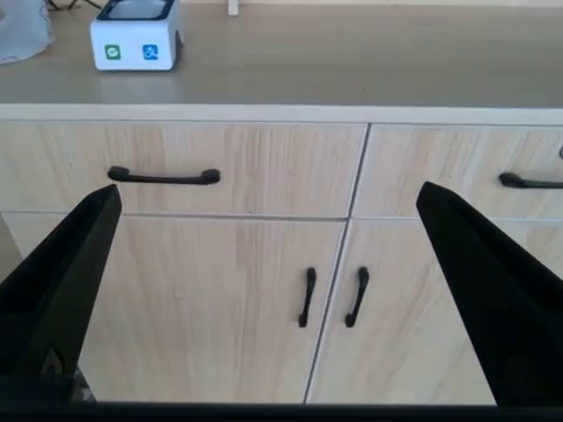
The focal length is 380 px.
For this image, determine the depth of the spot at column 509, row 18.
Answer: Depth: 75.9 cm.
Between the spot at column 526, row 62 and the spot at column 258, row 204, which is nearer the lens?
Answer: The spot at column 258, row 204, by the look of it.
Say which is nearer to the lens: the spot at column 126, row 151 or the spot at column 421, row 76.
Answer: the spot at column 126, row 151
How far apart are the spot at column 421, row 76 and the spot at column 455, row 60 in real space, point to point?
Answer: It's about 9.5 cm.
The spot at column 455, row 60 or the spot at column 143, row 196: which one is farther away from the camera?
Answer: The spot at column 455, row 60 sits farther back.
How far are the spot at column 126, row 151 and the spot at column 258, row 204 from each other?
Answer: It comes to 17.1 cm.
